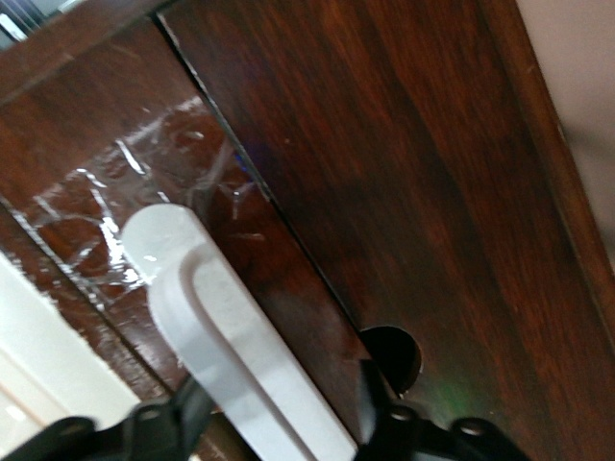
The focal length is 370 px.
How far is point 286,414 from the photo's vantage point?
0.166m

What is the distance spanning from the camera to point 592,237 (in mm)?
160

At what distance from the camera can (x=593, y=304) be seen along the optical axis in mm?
172

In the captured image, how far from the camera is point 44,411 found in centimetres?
20.6

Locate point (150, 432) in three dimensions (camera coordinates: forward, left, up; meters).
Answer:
(0.099, 0.043, -0.053)

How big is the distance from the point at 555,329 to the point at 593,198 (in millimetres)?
64

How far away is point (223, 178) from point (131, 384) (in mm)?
114

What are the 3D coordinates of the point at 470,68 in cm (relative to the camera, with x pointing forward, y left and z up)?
(13.3, -5.8, 6.0)

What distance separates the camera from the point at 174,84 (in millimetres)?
131

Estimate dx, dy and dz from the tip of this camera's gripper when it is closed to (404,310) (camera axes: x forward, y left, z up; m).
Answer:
(0.006, -0.055, 0.018)

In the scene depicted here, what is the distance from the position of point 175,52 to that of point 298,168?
0.058 metres

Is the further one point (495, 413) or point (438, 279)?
point (495, 413)

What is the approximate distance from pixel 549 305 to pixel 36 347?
252 millimetres

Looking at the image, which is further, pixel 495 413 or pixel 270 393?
pixel 495 413

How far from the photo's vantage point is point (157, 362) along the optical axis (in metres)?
0.174

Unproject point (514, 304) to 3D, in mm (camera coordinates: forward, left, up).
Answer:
(170, -94, -32)

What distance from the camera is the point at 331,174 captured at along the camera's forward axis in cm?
14.5

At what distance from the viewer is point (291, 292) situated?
0.535 feet

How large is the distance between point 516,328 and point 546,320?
14 mm

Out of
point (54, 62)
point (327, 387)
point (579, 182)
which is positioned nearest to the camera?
point (54, 62)

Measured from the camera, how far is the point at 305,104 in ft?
0.444

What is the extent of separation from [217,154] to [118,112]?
0.037 meters

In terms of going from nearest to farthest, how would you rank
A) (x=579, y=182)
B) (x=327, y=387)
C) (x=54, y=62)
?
(x=54, y=62) → (x=579, y=182) → (x=327, y=387)

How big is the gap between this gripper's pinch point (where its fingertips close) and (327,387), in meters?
0.035

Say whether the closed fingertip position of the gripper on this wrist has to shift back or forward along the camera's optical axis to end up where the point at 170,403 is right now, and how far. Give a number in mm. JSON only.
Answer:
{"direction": "back", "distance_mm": 48}

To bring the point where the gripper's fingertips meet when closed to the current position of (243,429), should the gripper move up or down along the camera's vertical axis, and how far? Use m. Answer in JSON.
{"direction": "down", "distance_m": 0.021}

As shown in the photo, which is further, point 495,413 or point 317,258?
point 495,413
